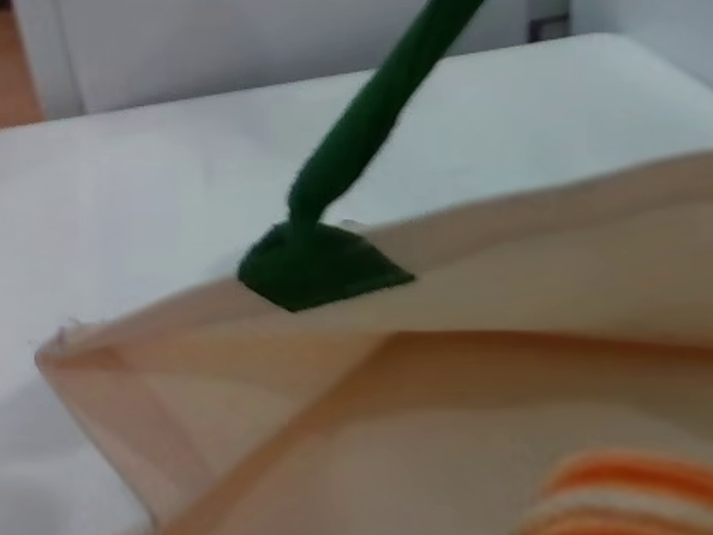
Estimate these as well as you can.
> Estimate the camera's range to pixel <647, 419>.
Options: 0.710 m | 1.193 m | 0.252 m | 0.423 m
0.423 m
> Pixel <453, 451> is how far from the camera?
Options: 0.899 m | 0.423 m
0.423 m
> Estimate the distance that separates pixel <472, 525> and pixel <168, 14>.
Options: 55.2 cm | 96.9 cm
55.2 cm
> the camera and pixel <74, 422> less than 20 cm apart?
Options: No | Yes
No
